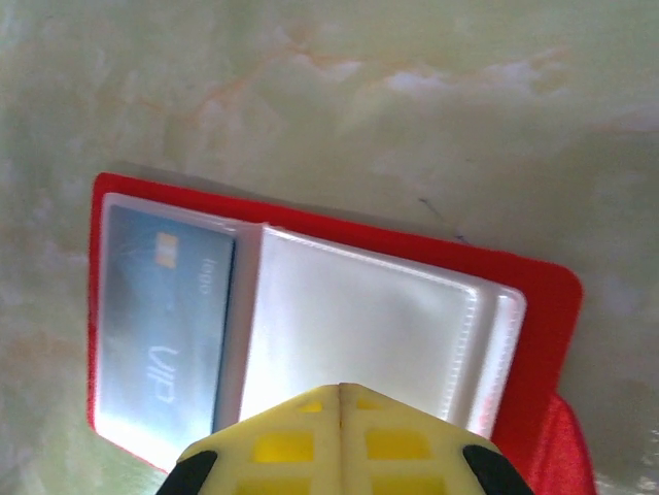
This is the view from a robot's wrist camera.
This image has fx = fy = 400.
camera depth of pixel 11,206: 0.189 m
pixel 249,447 camera distance: 0.067 m
lens-to-pixel 65,199 distance: 0.171 m
